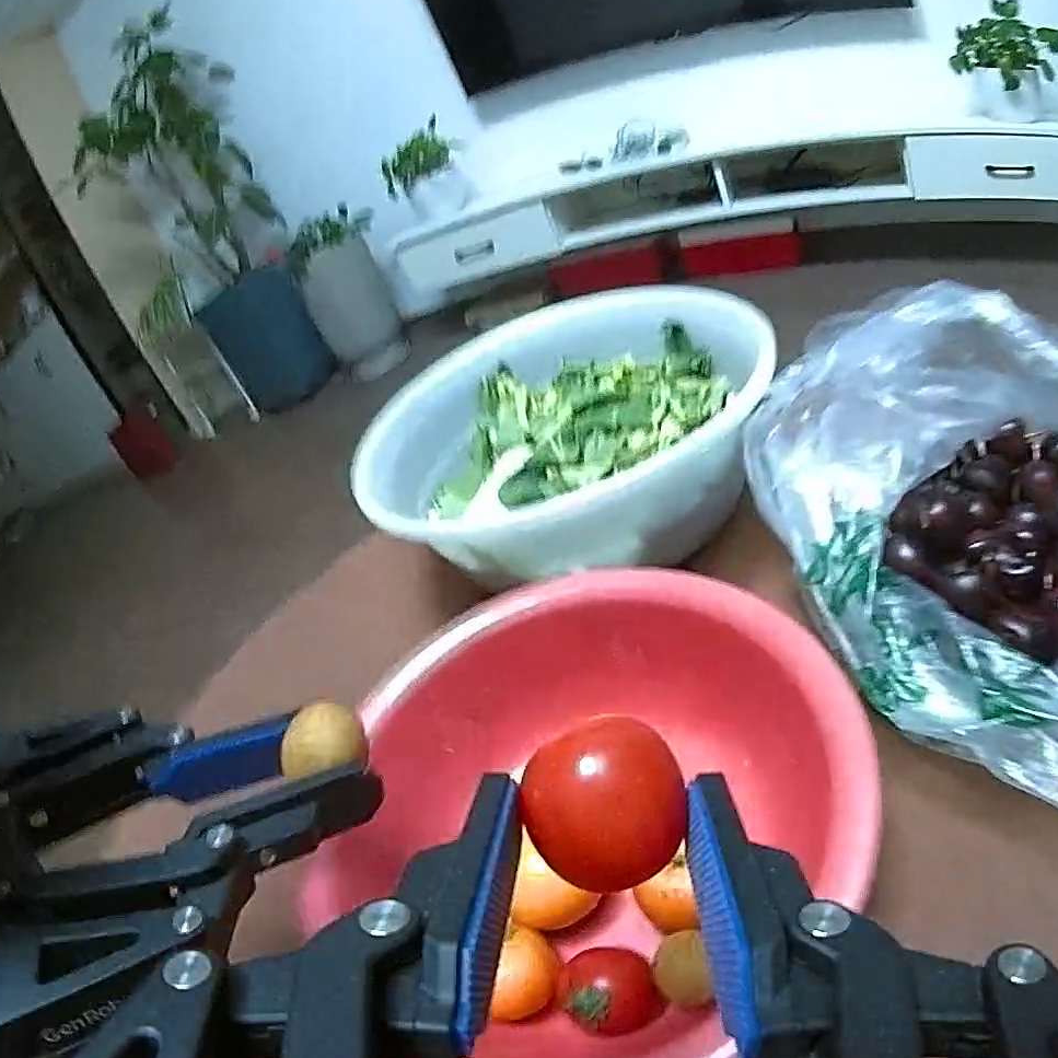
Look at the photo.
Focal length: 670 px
Euclidean distance the red tomato at (600, 794) to the red bowl at (746, 696)	133 mm
the red tomato at (600, 794) grip opening	28 mm
camera proximity the red tomato at (600, 794) vs the red bowl	the red tomato
